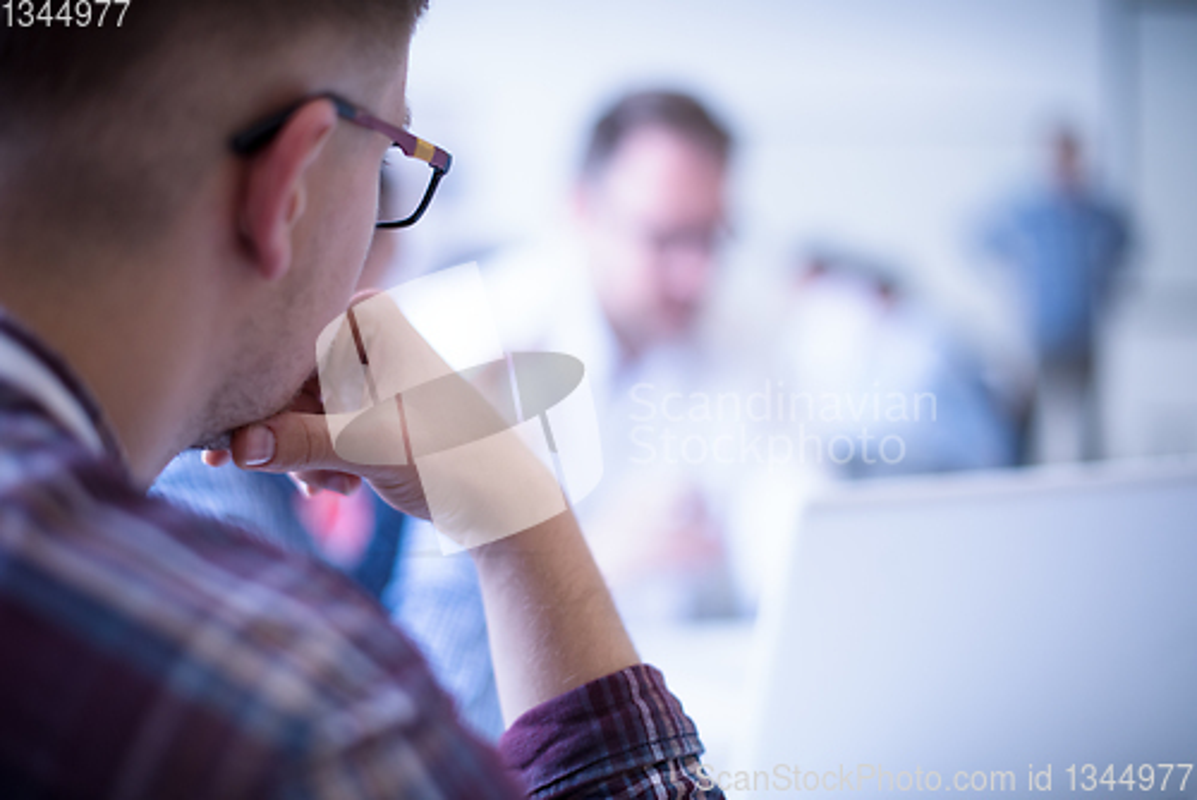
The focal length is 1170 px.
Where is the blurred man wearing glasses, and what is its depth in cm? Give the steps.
Position in the image: (640, 341)
Edge pixels: (626, 97), (654, 619)
Apparent size = sqrt((654 - 626)^2 + (619 - 97)^2) = 523 px
Physical size ≈ 63.1 cm
Distance from the camera = focal length * physical size / apparent size = 1170 * 63.1 / 523 = 141.2 cm
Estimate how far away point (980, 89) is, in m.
1.53
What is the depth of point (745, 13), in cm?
146.2
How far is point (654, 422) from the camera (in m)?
1.42
